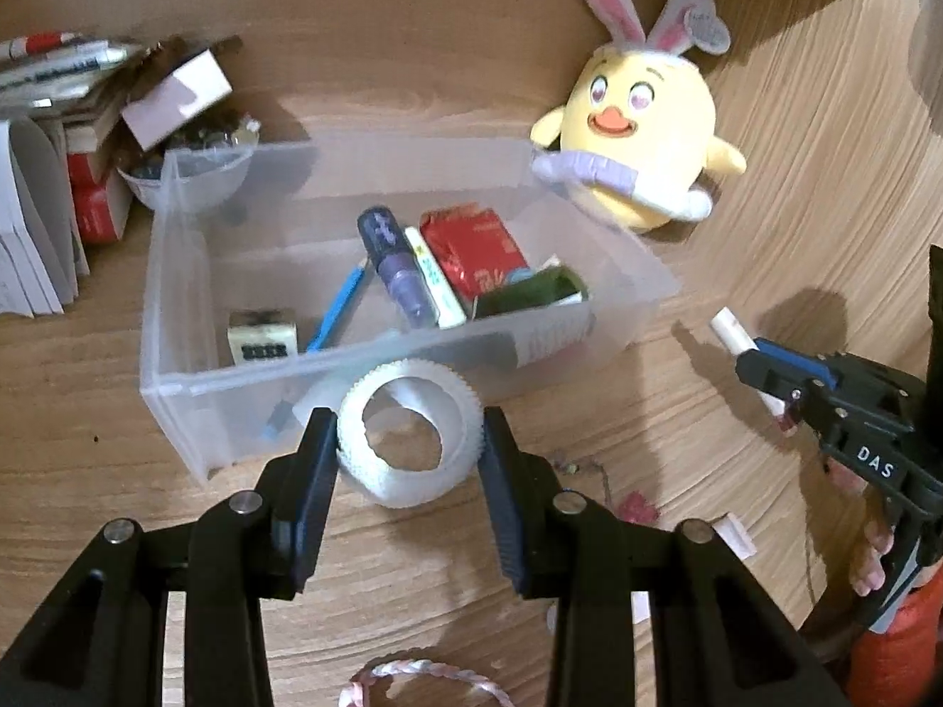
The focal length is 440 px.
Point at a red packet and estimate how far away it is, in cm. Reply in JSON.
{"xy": [470, 243], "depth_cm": 28.3}
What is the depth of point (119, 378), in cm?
19.8
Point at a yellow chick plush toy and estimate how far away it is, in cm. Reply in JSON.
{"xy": [636, 121], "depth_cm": 30.4}
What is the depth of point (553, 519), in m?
0.073
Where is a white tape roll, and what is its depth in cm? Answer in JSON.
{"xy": [435, 394], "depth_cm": 11.8}
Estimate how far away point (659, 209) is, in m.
0.303
